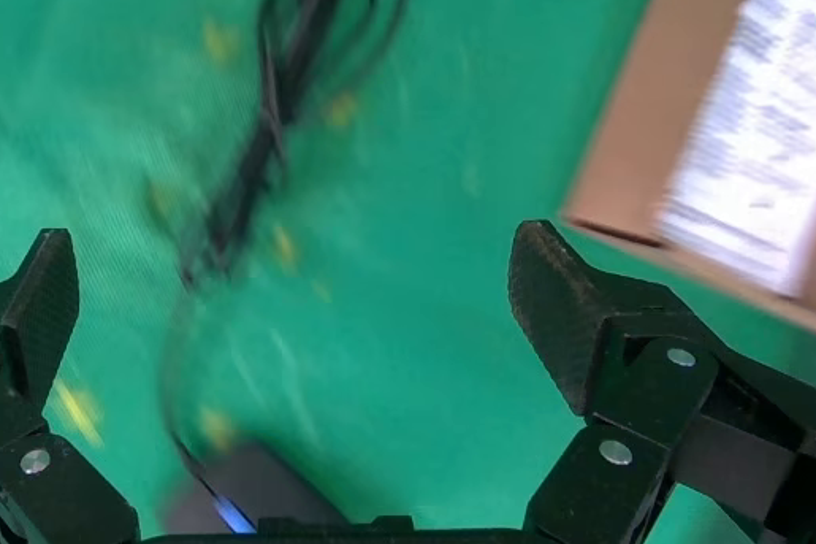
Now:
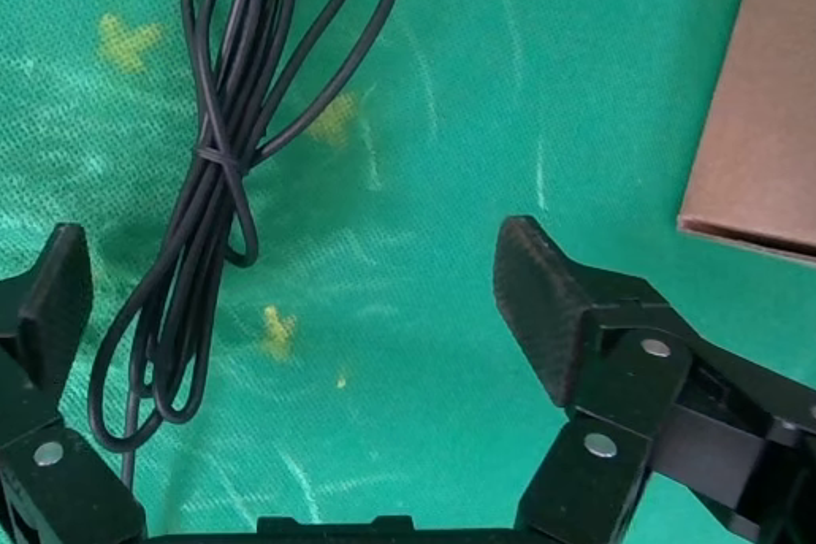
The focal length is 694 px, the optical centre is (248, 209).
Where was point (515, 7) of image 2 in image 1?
[468, 53]
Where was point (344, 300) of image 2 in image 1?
[331, 233]
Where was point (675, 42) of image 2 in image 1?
[574, 92]
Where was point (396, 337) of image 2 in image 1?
[363, 265]
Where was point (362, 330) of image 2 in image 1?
[340, 256]
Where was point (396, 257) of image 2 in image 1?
[369, 209]
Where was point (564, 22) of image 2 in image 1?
[499, 68]
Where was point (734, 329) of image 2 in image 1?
hidden
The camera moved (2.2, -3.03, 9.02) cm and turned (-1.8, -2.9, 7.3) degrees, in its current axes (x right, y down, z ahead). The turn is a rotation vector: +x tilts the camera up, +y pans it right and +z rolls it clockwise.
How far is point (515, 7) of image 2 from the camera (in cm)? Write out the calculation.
In image 1: (468, 53)
Lens distortion: small
With the camera's turn undone = (468, 53) rotated by (1.8, 2.9, -7.3) degrees = (485, -3)
Parallax in x = 485 - 515 = -30 px
Pixels from centre = 485 - 248 = 237 px
Depth = (focal length · move right - pixels from centre · move ahead) / parallax = (694 · 2.2 - 237 · 9.02) / (-30) = (1526.8 - 2137.74) / (-30) = -610.94 / (-30) = 20.4 cm
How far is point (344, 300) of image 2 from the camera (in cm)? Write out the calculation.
In image 1: (331, 233)
Lens distortion: small
With the camera's turn undone = (331, 233) rotated by (1.8, 2.9, -7.3) degrees = (368, 198)
Parallax in y = 198 - 300 = -102 px
Pixels from centre = 198 - 209 = -11 px
Depth = (focal length · move down - pixels from centre · move ahead) / parallax = (694 · (-3.03) - (-11) · 9.02) / (-102) = (-2102.82 - (-99.22)) / (-102) = -2003.6 / (-102) = 19.6 cm
